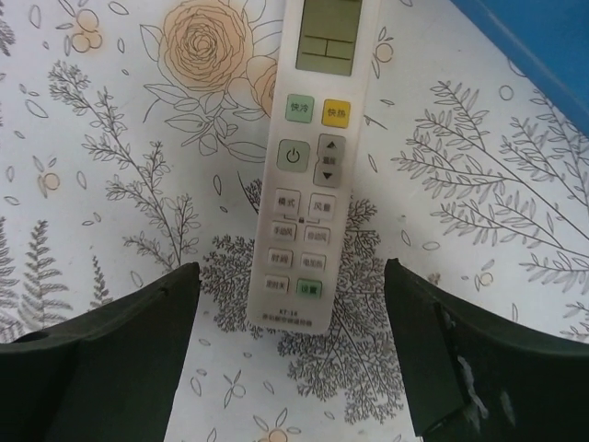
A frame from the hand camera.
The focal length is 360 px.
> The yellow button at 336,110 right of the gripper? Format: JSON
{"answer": true}
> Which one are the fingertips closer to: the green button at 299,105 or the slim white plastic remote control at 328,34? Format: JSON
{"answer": "green button"}
